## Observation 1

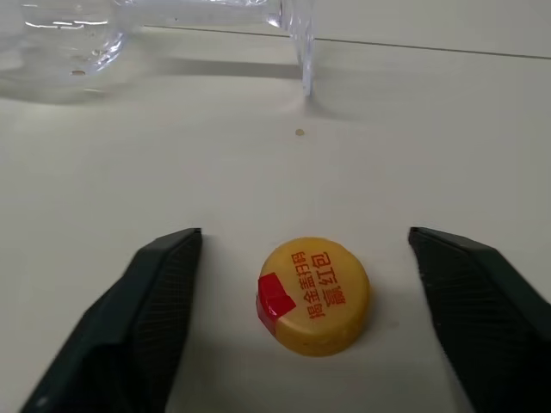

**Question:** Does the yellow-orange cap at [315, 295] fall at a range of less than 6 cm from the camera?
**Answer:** no

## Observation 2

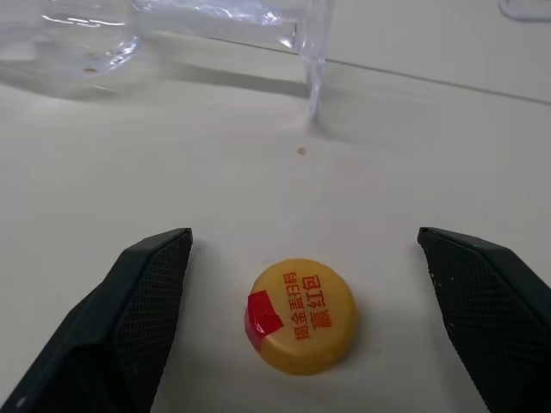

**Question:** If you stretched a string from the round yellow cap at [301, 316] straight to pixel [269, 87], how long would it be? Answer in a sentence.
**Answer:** The vector from the round yellow cap at [301, 316] to pixel [269, 87] has a length of 12.5 cm.

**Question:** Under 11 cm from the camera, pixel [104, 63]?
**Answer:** no

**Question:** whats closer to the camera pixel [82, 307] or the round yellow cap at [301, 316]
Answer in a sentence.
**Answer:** Between pixel [82, 307] and the round yellow cap at [301, 316], the one that comes first in depth is pixel [82, 307].

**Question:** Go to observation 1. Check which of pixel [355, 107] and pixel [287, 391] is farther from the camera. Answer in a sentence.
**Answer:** Of pixel [355, 107] and pixel [287, 391], the more distant from the viewpoint is pixel [355, 107].

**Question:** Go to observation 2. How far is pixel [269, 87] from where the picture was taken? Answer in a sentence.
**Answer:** The z-distance from the camera to pixel [269, 87] is 17.4 cm.

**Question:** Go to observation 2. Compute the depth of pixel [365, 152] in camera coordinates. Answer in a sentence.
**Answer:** The camera sees pixel [365, 152] at a depth of 15.0 cm.

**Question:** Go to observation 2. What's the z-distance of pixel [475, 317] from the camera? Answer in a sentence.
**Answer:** Along the camera's viewing axis, pixel [475, 317] is 7.4 cm out.

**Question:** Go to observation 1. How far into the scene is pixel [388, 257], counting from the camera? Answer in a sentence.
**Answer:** Pixel [388, 257] appears at a camera distance of 10.6 cm.

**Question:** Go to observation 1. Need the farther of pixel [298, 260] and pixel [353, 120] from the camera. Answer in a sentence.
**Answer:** Of the pair pixel [298, 260] and pixel [353, 120], the one farther out is pixel [353, 120].

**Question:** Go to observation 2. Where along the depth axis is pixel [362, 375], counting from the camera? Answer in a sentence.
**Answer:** Pixel [362, 375] sits 9.1 cm from the camera.

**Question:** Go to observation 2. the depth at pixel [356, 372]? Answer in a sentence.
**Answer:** The distance from the camera to pixel [356, 372] is 9.1 cm.

